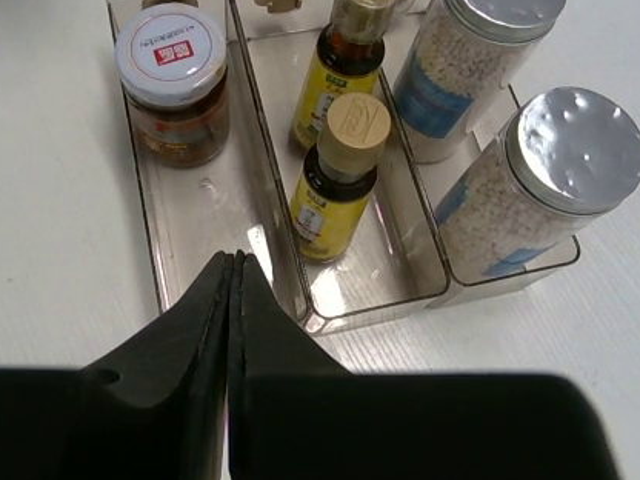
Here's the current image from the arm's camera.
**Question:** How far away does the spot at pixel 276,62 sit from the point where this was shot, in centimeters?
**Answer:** Depth: 43.6 centimeters.

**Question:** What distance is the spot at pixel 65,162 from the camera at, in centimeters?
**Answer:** Somewhere near 39.0 centimeters.

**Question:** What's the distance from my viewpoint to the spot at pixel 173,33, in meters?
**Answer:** Around 0.319 meters.

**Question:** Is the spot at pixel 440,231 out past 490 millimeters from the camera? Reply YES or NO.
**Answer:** NO.

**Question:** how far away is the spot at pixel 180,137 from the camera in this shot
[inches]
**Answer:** It's 13.9 inches away.

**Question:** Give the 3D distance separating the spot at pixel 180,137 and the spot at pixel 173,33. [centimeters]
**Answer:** Somewhere around 6.3 centimeters.

